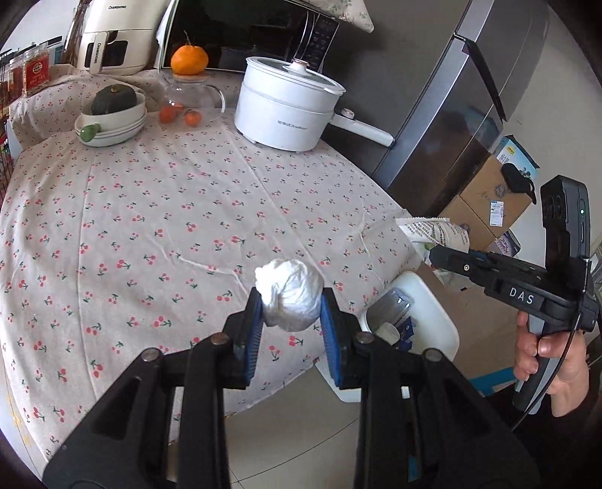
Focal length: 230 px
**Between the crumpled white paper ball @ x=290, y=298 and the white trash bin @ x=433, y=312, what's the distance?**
Roughly 472 millimetres.

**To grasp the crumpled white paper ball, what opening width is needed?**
Maybe 31 millimetres.

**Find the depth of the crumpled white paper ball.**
116 millimetres, roughly.

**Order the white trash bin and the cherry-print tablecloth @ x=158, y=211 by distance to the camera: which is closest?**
The cherry-print tablecloth is closer.

